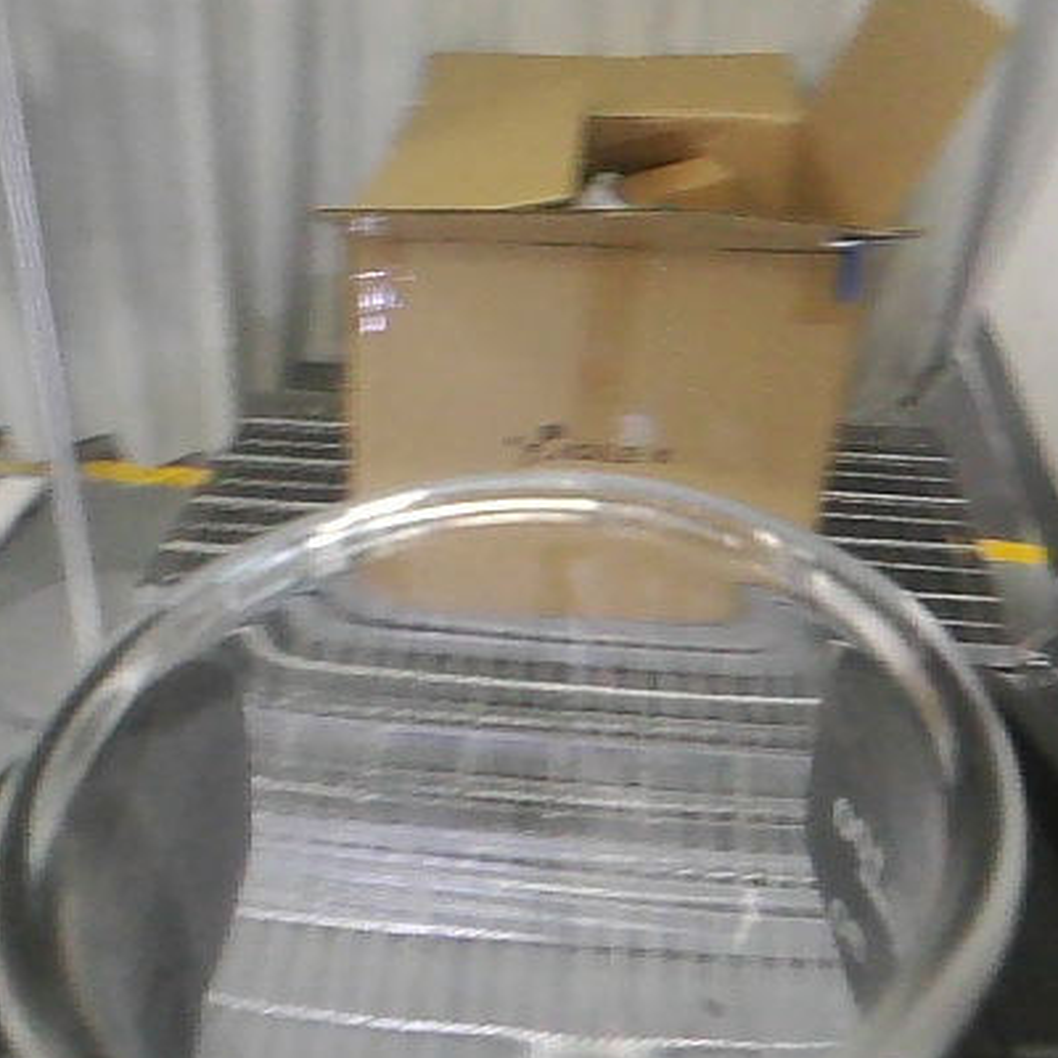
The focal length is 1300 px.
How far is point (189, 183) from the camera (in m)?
1.785
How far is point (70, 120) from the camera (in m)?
1.808
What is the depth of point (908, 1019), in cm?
7.9
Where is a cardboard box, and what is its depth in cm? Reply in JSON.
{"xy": [673, 339], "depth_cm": 126.6}
